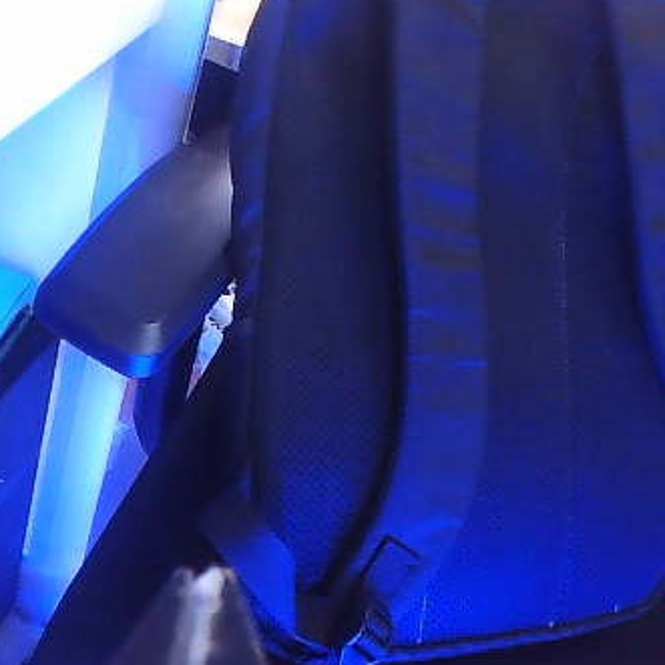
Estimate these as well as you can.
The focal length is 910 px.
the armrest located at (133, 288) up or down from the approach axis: down
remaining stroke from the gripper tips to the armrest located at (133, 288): 32cm
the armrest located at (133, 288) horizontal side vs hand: left
